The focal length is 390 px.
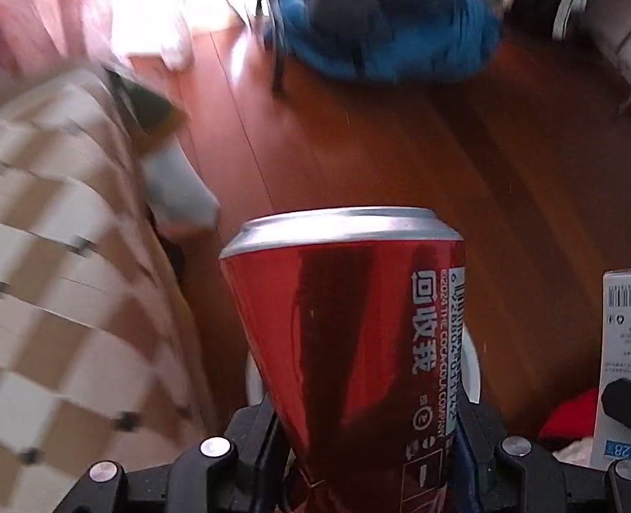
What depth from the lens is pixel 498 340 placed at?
0.704 meters

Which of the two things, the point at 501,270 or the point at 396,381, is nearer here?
the point at 396,381

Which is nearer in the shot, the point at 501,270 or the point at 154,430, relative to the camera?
the point at 154,430

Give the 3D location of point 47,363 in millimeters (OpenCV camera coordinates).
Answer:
(-178, 66, 202)

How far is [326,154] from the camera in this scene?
2.755 ft

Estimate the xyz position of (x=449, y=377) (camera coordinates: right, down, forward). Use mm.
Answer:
(28, 26, 77)

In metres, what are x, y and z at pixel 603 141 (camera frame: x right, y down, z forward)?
(0.980, -0.419, 1.029)

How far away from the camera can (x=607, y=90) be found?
46.92 inches

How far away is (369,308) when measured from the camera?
6.9 cm

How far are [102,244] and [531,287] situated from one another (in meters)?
0.814

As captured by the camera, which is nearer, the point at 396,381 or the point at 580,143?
the point at 396,381

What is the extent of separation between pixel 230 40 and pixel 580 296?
1163 millimetres

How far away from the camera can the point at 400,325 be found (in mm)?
70

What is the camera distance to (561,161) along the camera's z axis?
3.092ft

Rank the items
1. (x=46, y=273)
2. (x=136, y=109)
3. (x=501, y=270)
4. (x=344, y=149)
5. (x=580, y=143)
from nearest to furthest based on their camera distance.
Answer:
(x=46, y=273)
(x=136, y=109)
(x=501, y=270)
(x=344, y=149)
(x=580, y=143)

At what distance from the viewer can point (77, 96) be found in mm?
293

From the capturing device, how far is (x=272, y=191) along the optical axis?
788 mm

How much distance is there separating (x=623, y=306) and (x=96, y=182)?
0.359 metres

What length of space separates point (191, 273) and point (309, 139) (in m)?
0.396

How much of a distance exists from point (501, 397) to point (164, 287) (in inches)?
24.98

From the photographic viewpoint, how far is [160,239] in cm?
67.7

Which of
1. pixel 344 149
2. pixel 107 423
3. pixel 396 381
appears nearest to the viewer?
pixel 396 381

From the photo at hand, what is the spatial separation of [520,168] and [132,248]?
3.099 feet
